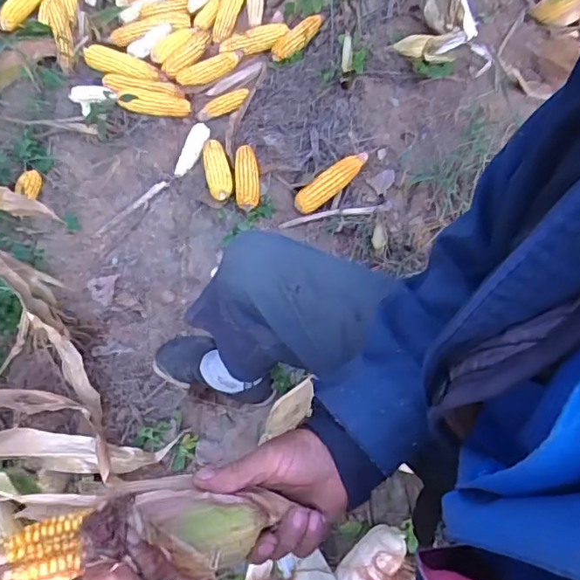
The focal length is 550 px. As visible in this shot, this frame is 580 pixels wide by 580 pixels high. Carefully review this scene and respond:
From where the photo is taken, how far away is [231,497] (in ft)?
1.321

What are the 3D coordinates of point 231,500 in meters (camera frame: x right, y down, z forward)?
(-0.044, 0.156, 0.401)

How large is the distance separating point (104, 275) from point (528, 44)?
3.583 ft

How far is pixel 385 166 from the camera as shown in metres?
1.231

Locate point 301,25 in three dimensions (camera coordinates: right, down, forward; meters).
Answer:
(0.031, -0.709, 1.487)

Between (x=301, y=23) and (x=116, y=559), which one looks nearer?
(x=116, y=559)

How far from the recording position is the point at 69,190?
1293mm

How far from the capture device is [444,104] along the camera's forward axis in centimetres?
125.9

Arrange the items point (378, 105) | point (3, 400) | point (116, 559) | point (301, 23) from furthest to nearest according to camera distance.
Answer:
1. point (301, 23)
2. point (378, 105)
3. point (3, 400)
4. point (116, 559)

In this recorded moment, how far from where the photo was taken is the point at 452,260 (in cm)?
45.2

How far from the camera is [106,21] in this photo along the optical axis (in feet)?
5.092

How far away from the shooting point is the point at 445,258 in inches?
18.12

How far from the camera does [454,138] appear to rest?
1156 millimetres

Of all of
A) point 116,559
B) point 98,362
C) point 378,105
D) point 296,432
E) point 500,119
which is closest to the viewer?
point 116,559

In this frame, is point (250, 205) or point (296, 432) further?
point (250, 205)

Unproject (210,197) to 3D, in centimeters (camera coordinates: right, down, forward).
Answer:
(-18.5, -21.2, 126.2)

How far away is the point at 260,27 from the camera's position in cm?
150.0

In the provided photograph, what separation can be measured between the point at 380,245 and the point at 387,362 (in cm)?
68.3

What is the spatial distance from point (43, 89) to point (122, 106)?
0.818ft

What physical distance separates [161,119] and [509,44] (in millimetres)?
849

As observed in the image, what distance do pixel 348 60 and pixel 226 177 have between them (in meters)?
0.402

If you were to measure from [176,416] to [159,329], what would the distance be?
202 millimetres
